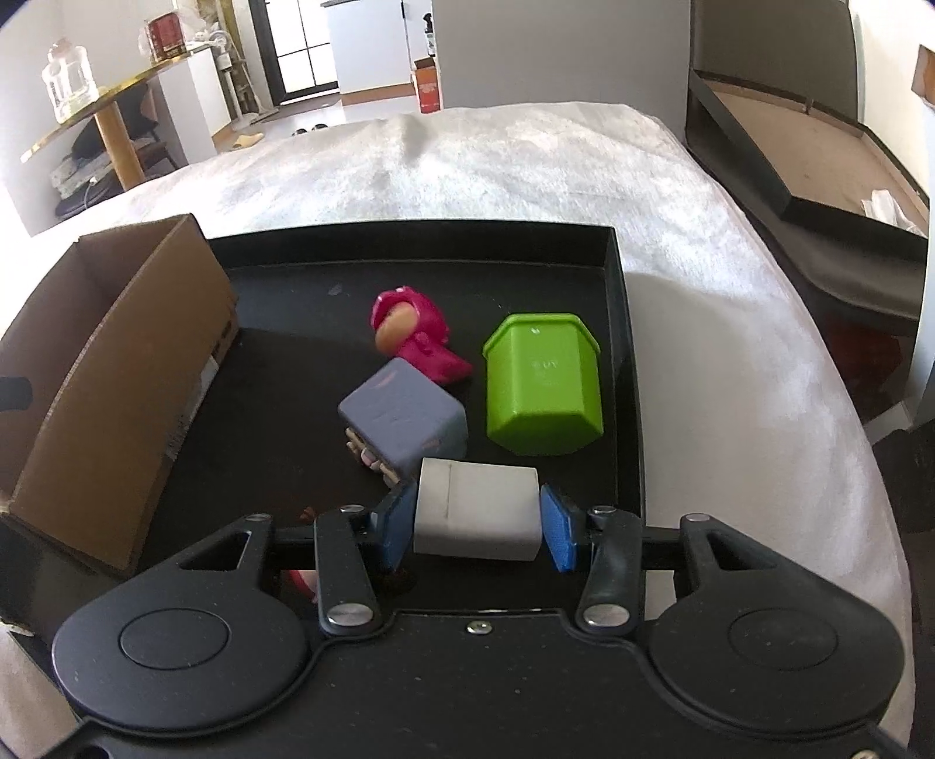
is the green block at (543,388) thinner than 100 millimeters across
Yes.

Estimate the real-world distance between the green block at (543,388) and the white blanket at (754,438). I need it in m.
Around 0.117 meters.

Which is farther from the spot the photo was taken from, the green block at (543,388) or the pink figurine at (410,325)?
The pink figurine.

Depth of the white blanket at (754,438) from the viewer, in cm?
Around 18.7 centimeters.

